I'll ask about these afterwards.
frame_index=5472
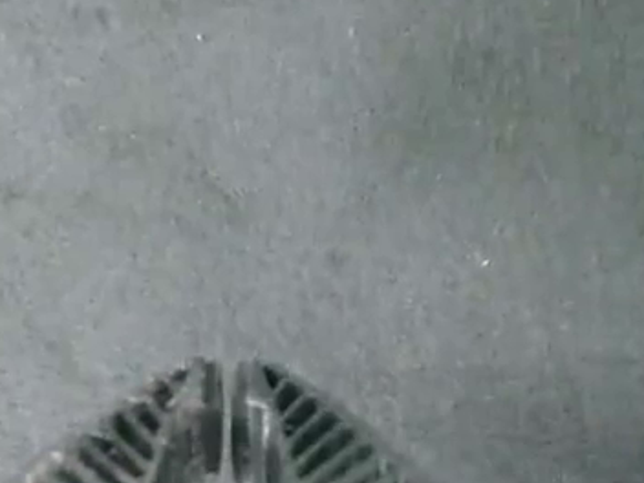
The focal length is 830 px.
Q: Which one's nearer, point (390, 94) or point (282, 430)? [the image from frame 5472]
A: Point (282, 430)
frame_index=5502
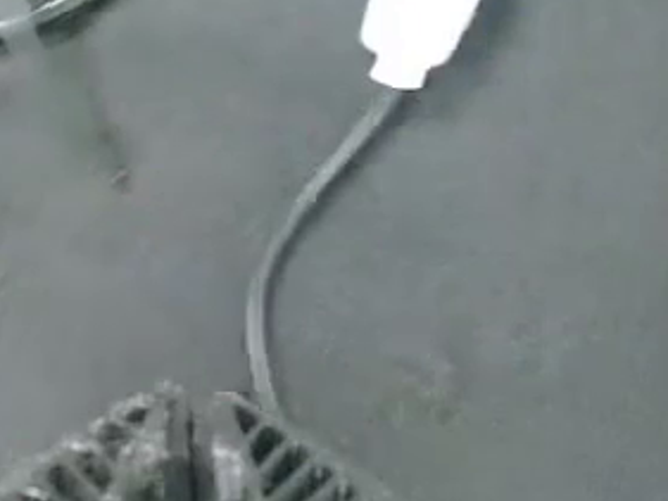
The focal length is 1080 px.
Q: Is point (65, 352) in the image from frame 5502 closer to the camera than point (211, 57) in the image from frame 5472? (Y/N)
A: N
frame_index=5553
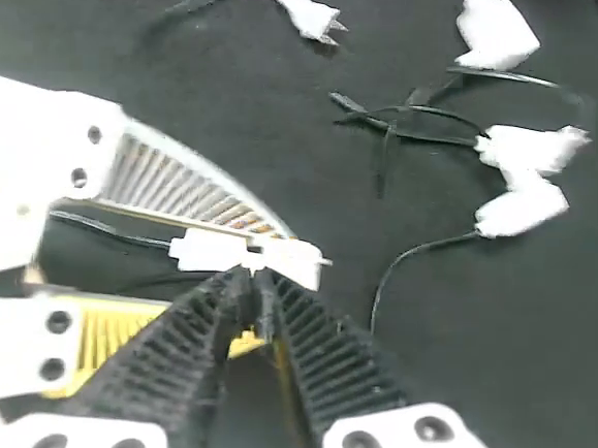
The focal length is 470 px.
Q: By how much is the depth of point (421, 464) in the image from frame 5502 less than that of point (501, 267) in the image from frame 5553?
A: 62 mm
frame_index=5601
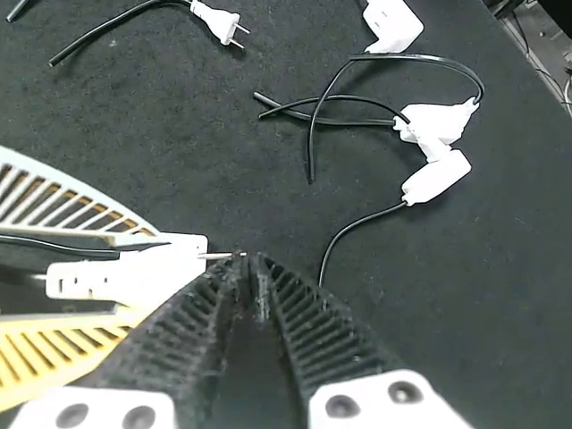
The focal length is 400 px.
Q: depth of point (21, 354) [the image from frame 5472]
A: 184 mm
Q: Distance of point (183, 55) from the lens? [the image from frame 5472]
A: 174 mm
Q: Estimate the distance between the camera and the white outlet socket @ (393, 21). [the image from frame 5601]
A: 356 mm
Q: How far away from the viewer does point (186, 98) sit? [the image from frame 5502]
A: 307 mm
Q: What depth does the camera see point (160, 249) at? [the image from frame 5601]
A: 124 mm
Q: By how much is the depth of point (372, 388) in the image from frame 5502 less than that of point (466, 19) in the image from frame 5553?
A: 81 mm
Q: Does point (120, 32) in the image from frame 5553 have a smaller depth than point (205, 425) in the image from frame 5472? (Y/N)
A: N
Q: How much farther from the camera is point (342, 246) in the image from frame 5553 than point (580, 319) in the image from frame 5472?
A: 160 mm
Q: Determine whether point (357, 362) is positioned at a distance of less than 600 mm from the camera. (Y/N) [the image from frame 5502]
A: Y
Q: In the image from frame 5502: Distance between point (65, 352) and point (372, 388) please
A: 87 mm
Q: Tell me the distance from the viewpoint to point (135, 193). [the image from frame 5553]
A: 126 mm
